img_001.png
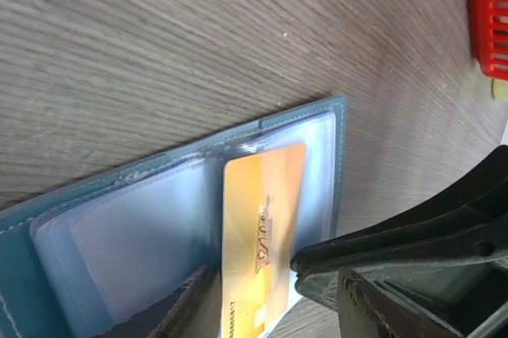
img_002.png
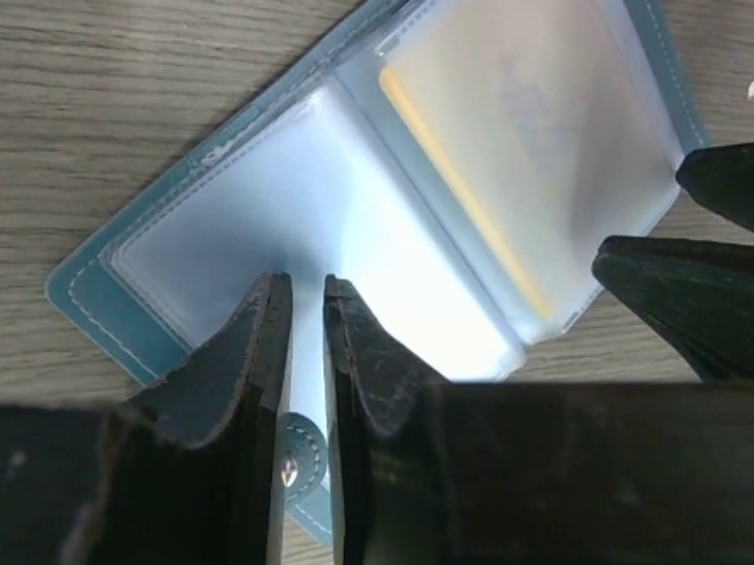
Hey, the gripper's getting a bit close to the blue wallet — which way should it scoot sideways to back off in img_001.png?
right
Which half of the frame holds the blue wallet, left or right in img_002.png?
right
